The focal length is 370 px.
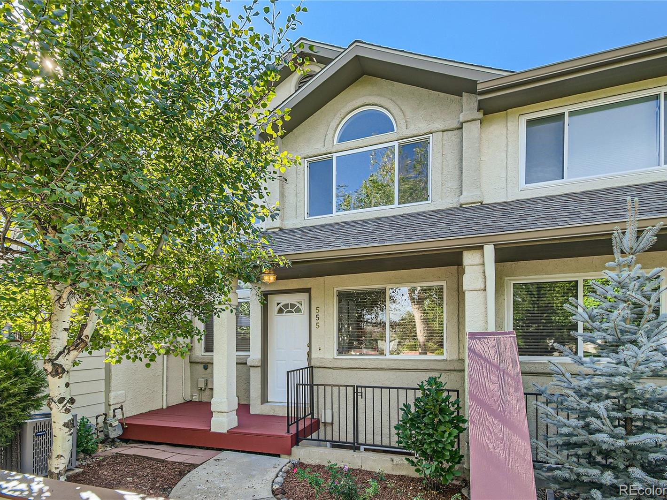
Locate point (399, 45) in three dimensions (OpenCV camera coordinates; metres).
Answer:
(1.16, -3.64, 6.59)

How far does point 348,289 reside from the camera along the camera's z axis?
6738 mm

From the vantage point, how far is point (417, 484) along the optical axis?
4.57 meters

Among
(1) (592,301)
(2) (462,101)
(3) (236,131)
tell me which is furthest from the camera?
(2) (462,101)

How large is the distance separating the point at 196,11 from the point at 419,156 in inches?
171

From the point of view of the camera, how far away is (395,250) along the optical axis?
5.08 m

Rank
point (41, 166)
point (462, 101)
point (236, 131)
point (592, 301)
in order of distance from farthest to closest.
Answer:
point (462, 101), point (592, 301), point (236, 131), point (41, 166)

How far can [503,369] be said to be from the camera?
2.75m

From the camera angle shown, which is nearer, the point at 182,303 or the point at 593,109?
the point at 182,303

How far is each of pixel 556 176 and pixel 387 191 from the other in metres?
2.67

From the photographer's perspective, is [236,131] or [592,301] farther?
[592,301]

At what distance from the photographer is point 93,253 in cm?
274

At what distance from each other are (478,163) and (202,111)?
14.4ft

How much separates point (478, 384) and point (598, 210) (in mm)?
3327

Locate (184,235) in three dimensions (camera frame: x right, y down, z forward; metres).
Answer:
(-1.57, -0.15, 3.80)

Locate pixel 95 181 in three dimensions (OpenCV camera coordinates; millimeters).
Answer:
(-2201, -632, 3327)

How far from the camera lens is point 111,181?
332 centimetres

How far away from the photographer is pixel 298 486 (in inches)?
179

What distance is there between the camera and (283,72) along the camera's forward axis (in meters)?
8.73

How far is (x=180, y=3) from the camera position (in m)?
3.57

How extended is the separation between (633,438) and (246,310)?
629 centimetres

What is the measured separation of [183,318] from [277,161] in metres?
2.36

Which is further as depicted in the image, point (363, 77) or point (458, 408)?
point (363, 77)
